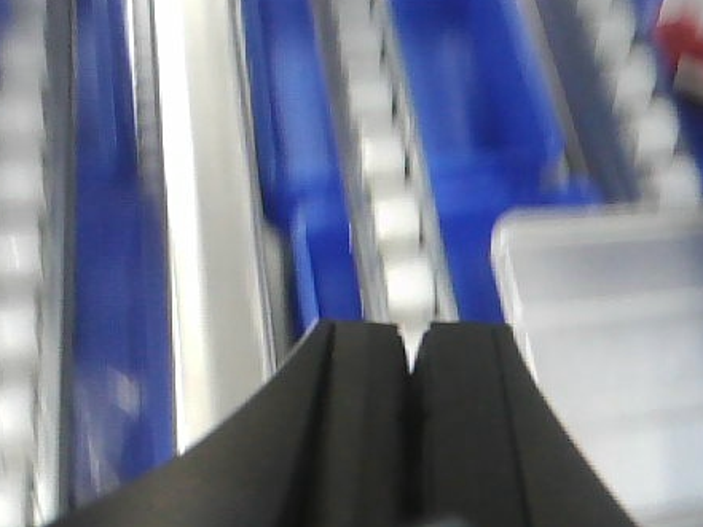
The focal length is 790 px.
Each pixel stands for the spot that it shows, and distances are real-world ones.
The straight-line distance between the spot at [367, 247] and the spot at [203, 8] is 14.5 cm.
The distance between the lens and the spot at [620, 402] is 29.8 cm.
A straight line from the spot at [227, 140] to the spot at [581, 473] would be 29.1 cm long.
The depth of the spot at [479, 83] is 98.2 cm.
